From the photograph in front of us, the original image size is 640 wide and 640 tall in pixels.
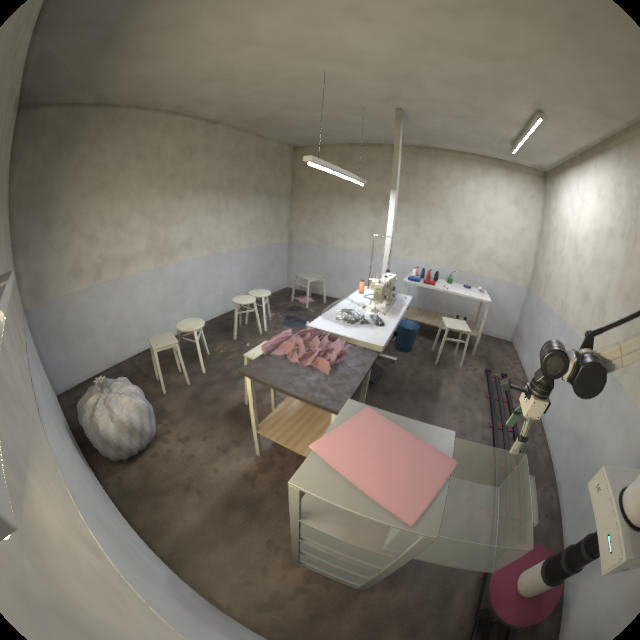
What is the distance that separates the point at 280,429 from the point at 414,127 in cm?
340.6

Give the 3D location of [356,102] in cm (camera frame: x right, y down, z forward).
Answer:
(36.5, -217.4, 196.3)

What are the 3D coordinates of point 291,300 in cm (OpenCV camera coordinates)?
(-47.6, -32.5, 433.9)

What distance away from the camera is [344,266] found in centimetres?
435.6

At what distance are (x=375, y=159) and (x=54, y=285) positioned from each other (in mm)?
4395

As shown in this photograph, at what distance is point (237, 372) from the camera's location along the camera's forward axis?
94.50 inches

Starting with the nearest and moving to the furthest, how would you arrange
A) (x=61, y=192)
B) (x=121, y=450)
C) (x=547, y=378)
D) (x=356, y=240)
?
1. (x=547, y=378)
2. (x=121, y=450)
3. (x=61, y=192)
4. (x=356, y=240)

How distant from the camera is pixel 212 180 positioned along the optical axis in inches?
110.38

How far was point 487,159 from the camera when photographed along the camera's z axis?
2.704 meters

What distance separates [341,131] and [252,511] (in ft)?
13.686

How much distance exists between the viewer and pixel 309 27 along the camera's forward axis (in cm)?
83.0

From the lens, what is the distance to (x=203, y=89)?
154.7 cm

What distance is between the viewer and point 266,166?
3.577 metres

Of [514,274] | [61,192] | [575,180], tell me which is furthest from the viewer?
[514,274]

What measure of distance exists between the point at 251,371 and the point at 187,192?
2.484 metres

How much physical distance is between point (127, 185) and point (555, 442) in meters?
4.583

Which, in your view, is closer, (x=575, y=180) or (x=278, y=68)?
(x=278, y=68)

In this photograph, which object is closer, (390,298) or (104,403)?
(104,403)

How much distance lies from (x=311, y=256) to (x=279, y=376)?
3615 millimetres

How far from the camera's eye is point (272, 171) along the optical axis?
3737 mm

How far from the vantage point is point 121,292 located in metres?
2.152

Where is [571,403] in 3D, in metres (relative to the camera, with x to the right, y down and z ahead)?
(2.064, 0.685, 1.356)

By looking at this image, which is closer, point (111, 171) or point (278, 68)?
point (278, 68)
